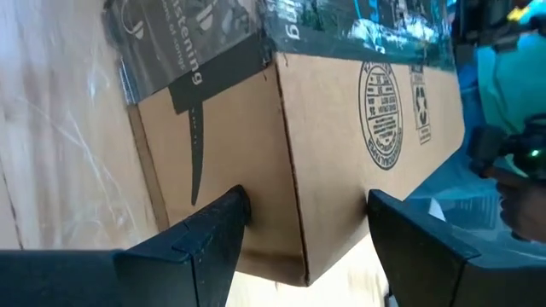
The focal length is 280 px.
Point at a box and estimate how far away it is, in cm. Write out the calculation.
Position in the image: (313, 127)
Edges: (271, 18), (336, 261)
Apparent span = sqrt((336 - 271)^2 + (261 - 18)^2) = 252 px
True span ≈ 8.2 cm
Distance = focal length * true span / apparent span = 280 * 8.2 / 252 = 9.1 cm
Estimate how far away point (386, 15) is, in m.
0.14
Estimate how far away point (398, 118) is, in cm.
14.1
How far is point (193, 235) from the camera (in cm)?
6.8
